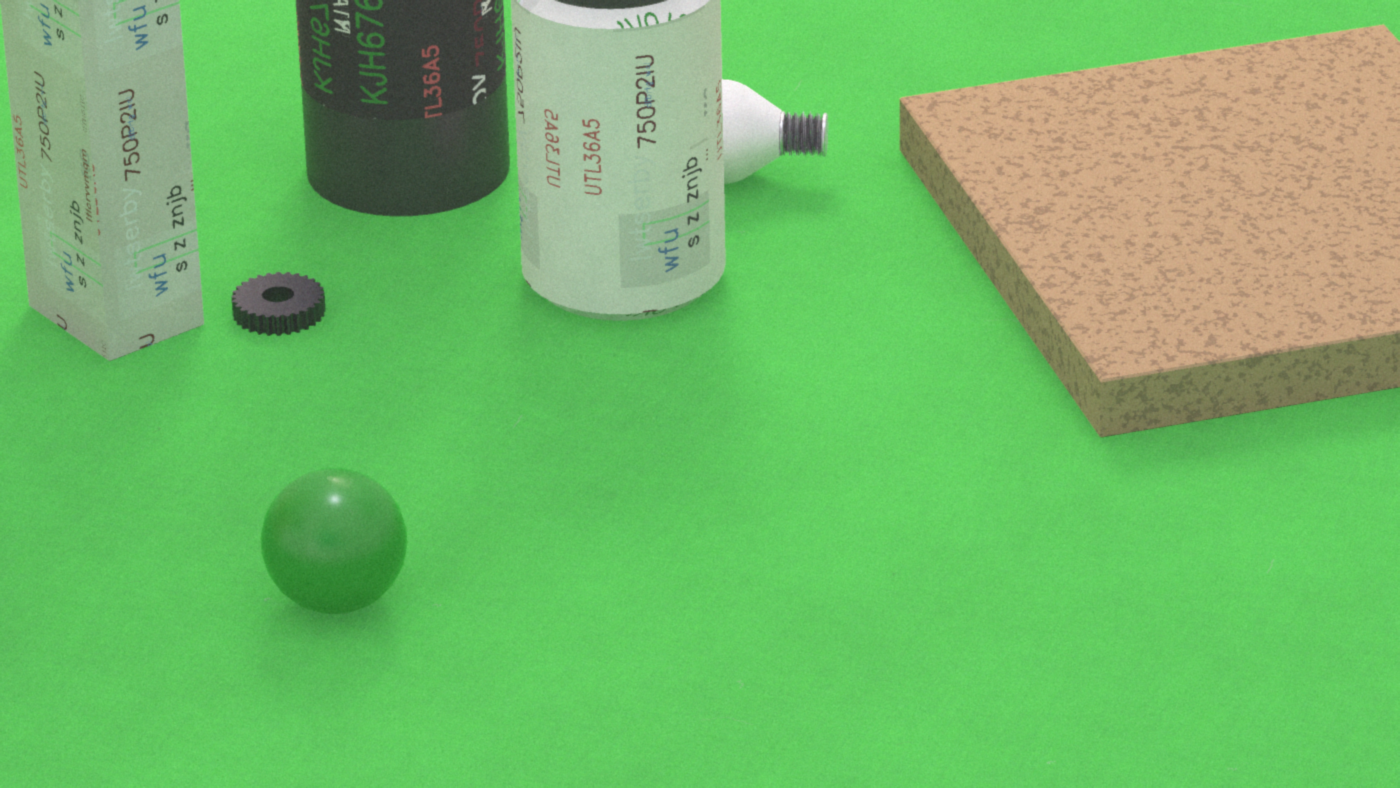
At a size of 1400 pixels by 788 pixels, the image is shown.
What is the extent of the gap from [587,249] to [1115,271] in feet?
0.607

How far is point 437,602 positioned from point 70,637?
11.9 centimetres

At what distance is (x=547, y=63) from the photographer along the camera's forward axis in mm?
1816

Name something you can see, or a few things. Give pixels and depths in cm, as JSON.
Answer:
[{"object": "ball", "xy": [333, 540], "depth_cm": 167.4}, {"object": "box", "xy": [1187, 222], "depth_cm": 187.2}]

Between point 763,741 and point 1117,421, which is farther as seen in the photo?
point 1117,421

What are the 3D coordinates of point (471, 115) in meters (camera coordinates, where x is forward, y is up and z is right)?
(1.925, 0.102, -0.084)

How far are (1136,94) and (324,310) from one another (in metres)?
0.318

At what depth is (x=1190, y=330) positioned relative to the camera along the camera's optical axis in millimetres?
1805

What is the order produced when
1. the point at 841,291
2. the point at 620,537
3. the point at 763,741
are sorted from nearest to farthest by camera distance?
the point at 763,741 → the point at 620,537 → the point at 841,291

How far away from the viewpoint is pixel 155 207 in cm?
183.2

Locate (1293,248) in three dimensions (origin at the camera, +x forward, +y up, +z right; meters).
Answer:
(1.854, 0.051, 0.209)

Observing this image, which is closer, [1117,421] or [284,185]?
[1117,421]

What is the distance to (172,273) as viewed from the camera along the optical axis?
184.8 centimetres

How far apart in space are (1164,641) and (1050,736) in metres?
0.066

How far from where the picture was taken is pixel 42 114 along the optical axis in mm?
1823

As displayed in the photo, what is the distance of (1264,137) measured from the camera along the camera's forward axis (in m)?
1.926

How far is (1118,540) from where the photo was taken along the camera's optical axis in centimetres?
173.3

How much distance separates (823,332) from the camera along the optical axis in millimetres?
1855
